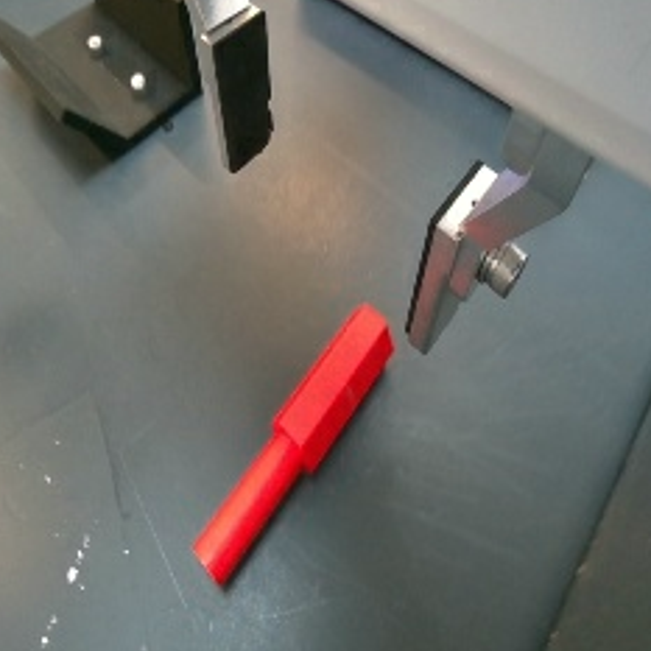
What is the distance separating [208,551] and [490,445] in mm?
117

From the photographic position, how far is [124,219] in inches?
9.16

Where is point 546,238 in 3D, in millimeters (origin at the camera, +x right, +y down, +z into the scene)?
(116, -34, 234)

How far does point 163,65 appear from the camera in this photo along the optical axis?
0.911 ft

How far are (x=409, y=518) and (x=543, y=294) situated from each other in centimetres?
11.1

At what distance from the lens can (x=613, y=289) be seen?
0.726 feet

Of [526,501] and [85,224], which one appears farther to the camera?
[85,224]

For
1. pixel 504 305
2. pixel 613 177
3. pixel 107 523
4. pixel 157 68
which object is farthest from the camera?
pixel 157 68

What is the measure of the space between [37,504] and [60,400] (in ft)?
0.113

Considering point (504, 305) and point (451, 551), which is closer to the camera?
point (451, 551)

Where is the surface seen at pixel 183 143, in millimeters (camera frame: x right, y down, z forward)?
(-86, -83, 258)

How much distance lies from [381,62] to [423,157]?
7.3cm

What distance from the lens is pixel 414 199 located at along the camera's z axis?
24.3 centimetres

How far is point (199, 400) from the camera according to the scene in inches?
7.49

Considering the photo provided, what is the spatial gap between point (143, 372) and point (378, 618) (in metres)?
0.125

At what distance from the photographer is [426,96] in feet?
0.919

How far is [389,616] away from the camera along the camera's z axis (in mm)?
158

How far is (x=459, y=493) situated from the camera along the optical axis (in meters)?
0.177

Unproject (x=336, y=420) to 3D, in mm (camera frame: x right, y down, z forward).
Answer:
(4, 28, 173)

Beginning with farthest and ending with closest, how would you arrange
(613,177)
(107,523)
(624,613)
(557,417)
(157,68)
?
(157,68), (613,177), (557,417), (107,523), (624,613)

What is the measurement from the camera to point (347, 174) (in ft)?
0.819

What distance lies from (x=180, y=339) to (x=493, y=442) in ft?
0.470

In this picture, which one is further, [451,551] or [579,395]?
[579,395]
